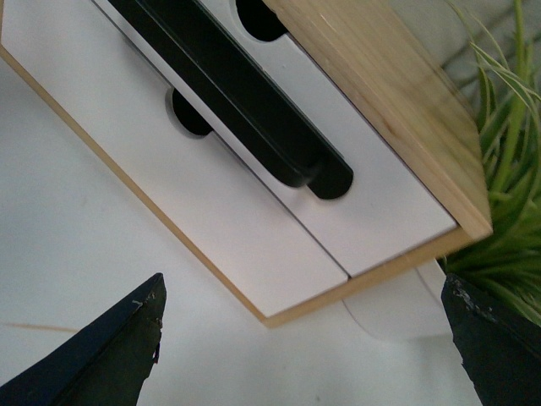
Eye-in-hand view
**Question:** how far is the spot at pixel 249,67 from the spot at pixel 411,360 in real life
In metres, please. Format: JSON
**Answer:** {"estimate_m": 0.401}

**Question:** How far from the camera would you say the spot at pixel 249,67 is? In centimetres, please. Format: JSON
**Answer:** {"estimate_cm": 18.2}

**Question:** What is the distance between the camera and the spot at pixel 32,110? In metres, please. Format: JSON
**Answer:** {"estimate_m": 0.284}

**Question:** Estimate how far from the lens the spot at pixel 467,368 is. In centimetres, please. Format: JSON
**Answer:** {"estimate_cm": 9.0}

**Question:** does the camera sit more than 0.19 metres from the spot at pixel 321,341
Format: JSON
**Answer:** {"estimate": true}

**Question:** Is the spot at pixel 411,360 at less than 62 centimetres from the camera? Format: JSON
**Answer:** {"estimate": true}

